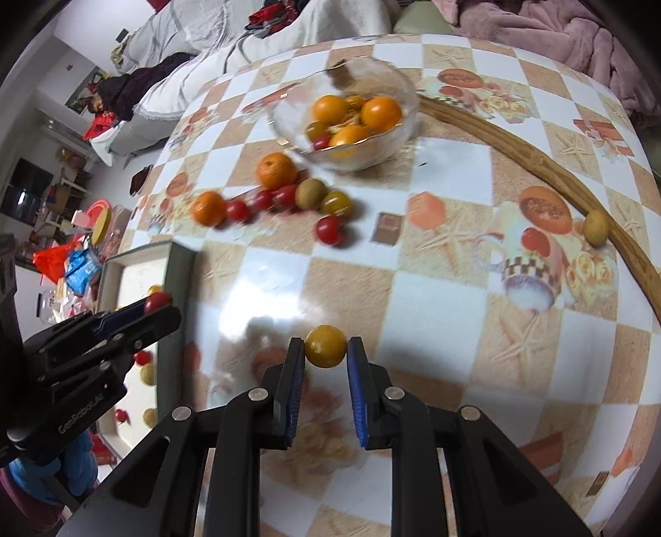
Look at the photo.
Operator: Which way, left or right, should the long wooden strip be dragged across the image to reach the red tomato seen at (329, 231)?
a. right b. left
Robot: b.
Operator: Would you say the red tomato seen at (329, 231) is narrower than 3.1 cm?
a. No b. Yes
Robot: b.
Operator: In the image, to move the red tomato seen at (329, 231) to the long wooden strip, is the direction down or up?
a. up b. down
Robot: a.
